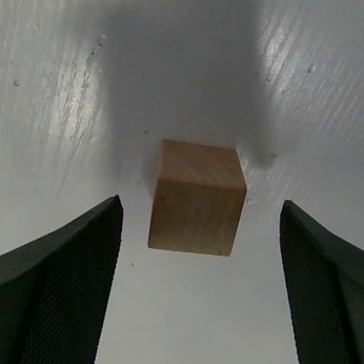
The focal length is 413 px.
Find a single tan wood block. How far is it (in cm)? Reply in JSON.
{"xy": [197, 198], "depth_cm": 13.4}
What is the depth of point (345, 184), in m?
0.17
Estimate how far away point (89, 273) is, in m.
0.11
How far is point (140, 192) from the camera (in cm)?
16.7
